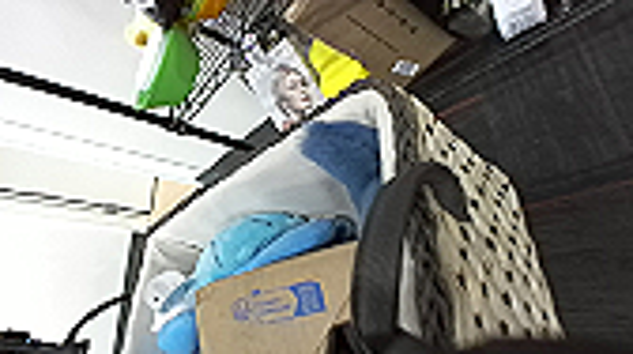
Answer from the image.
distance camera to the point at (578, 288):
58.2 centimetres.
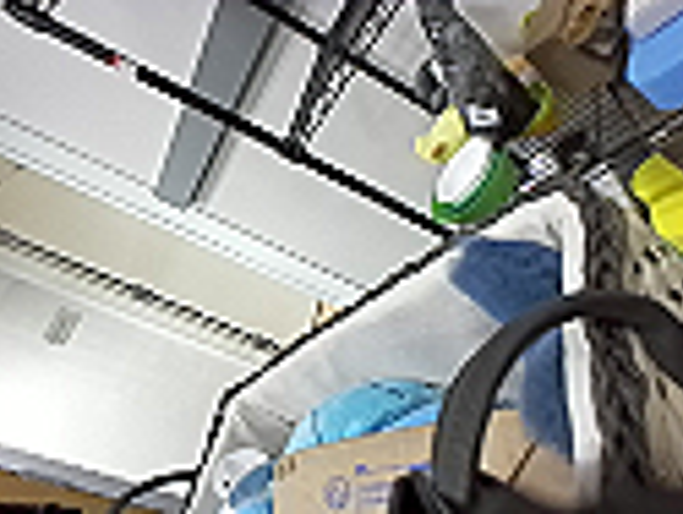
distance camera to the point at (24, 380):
241.3 centimetres.
